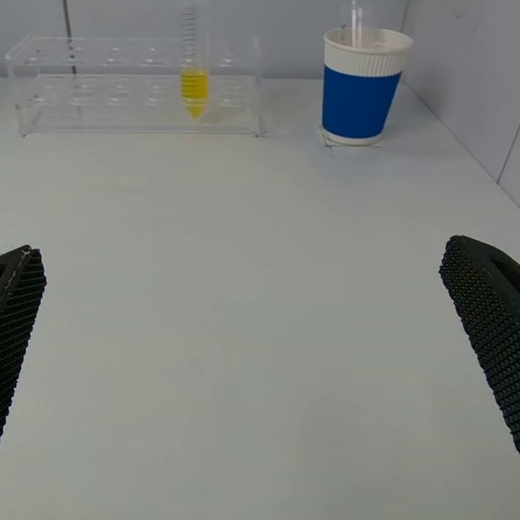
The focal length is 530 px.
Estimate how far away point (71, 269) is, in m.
0.351
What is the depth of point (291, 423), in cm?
25.7
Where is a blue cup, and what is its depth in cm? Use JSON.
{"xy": [366, 64], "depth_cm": 45.0}
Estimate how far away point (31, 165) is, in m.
0.466
